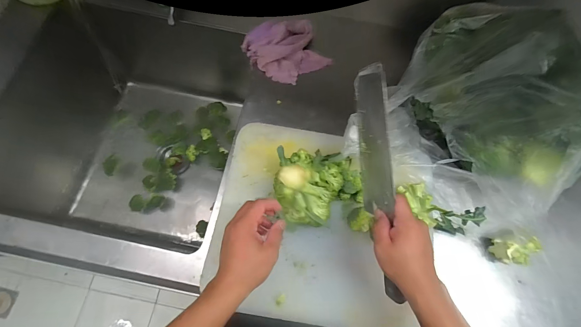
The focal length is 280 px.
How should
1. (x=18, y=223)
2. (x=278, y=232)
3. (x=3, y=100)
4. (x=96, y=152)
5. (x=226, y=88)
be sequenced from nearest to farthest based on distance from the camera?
(x=278, y=232), (x=18, y=223), (x=3, y=100), (x=96, y=152), (x=226, y=88)

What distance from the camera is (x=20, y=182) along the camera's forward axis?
69.0cm

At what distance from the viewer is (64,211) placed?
0.800 meters

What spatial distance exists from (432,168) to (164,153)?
0.762 metres

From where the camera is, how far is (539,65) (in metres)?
0.416

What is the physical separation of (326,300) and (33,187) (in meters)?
0.784

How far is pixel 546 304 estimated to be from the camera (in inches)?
19.88

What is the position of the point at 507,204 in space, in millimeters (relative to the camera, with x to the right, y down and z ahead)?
(358, 68, 462)

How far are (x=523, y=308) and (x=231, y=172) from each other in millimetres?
589

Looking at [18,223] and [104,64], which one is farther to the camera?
[104,64]

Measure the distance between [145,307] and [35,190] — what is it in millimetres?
781

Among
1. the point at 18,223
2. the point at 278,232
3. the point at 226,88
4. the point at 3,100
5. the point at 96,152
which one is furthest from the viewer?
the point at 226,88

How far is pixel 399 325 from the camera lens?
1.444ft

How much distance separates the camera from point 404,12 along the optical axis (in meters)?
0.712

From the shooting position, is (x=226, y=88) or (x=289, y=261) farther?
(x=226, y=88)

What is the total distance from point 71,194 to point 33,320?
2.970 ft

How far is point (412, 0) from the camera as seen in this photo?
2.313 feet

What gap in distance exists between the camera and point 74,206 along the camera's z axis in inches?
32.21

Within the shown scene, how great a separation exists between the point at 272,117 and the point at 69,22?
0.613 meters

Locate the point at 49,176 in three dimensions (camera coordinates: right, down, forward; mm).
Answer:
(-649, 34, 755)

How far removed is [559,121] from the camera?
1.356 feet

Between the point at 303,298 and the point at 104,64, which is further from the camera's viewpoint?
the point at 104,64

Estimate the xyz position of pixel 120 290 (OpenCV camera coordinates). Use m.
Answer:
(-0.756, 0.564, 1.241)
